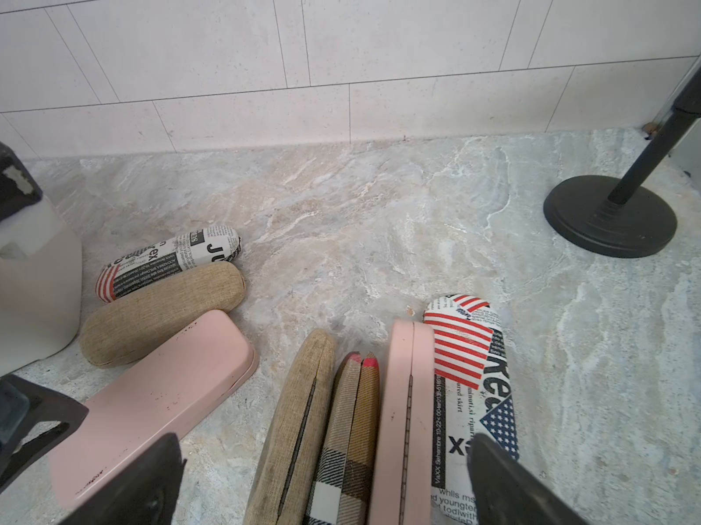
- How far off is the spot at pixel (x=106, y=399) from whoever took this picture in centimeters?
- 22.1 centimetres, roughly.
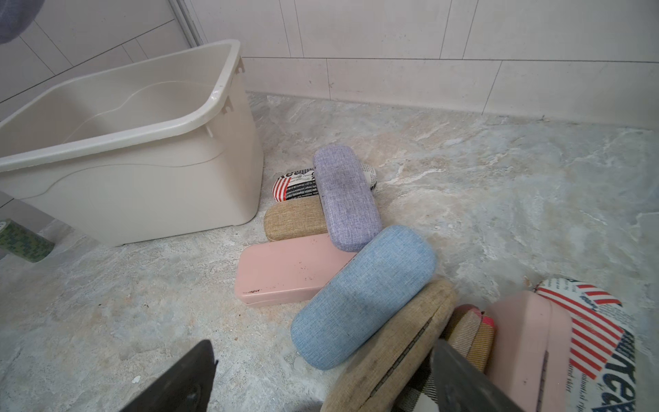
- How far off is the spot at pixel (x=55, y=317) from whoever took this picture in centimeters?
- 33.7 centimetres, roughly.
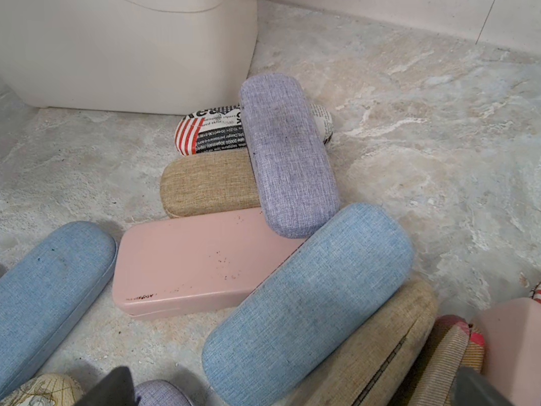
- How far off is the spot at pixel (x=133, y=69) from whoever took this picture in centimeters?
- 34.6 centimetres, roughly.
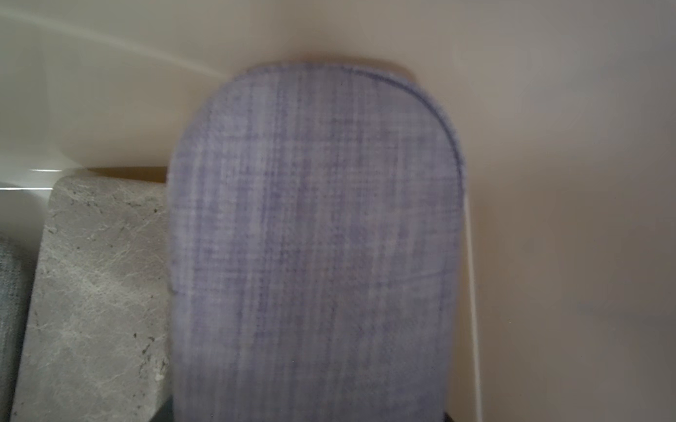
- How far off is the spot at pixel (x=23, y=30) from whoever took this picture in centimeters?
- 4.4 centimetres, roughly.
